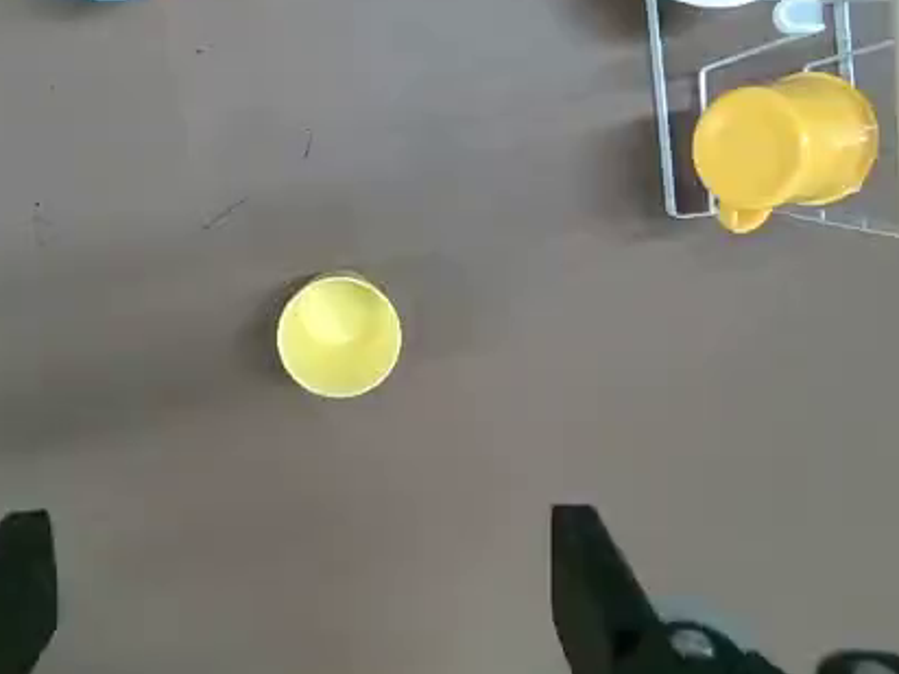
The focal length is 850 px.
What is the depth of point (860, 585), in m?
0.626
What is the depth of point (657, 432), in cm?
61.1
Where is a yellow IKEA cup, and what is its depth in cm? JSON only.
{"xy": [339, 337], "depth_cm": 56.9}
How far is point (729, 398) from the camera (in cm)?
60.8
